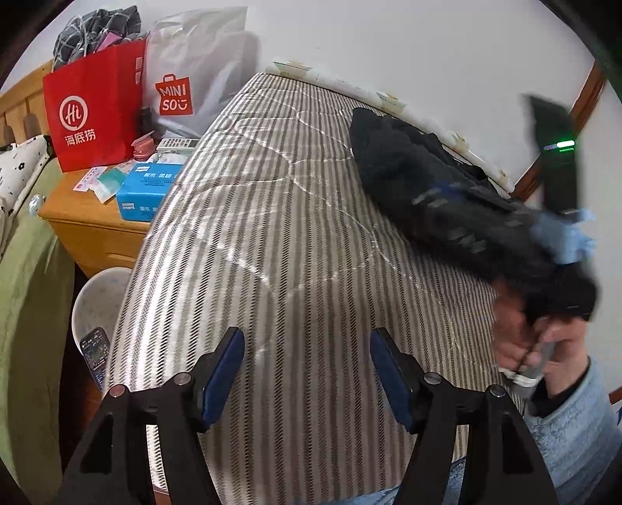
distance the spot at pixel x=335, y=82 and the spot at pixel x=137, y=315
[millimetres]
approx 565 mm
The spot at pixel x=287, y=425: more than 230 mm from the lens or not?
no
How long would a straight line from the spot at pixel x=287, y=425 to the spot at pixel x=322, y=363 be? [millimetres]
41 mm or so.
Report the depth value at the spot at pixel x=119, y=166. [millimetres]
Somewhere near 346 mm.
What's the spatial distance between the spot at pixel x=366, y=408 and the spot at pixel x=119, y=166? [millimetres]
I'd say 563 mm.
Depth of the spot at pixel x=335, y=82 from the viewer? [millimetres]
I'd say 415 mm.
